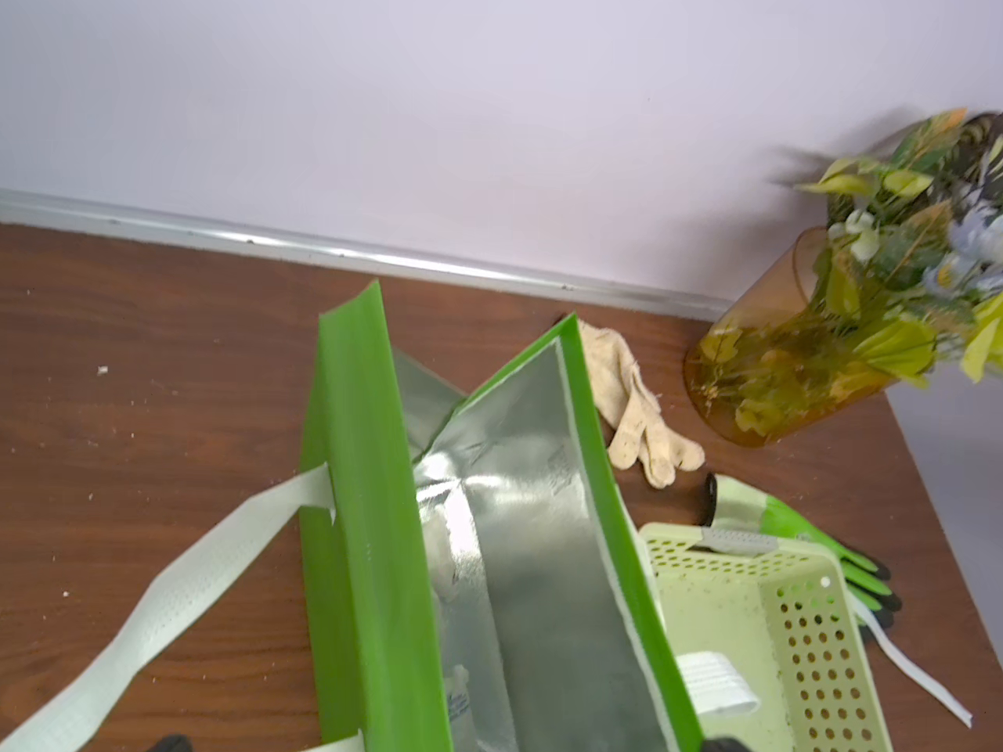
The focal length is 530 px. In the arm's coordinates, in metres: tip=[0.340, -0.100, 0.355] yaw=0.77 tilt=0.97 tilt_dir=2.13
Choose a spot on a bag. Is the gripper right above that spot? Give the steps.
Bag: pixel (369, 589)
Spot straight below the gripper: (357, 737)
Offset right in the picture: about -0.001 m
Offset up in the picture: about 0.042 m
Picture right, in the arm's axes = (cos(yaw), sin(yaw)) = (cos(0.77), sin(0.77)) = (0.718, 0.696)
Picture up, in the arm's axes = (-sin(yaw), cos(yaw)) = (-0.696, 0.718)
Move = offset right * picture right + offset up * picture up = -0.001 * (0.718, 0.696) + 0.042 * (-0.696, 0.718) = (-0.030, 0.029) m
Target = tip + move = (0.340, -0.100) + (-0.030, 0.029) = (0.310, -0.071) m
Length of the move = sqrt((-0.030)^2 + 0.029^2) = 0.042 m
Lined up (within 0.02 m)? 0.042 >= 0.02, so no
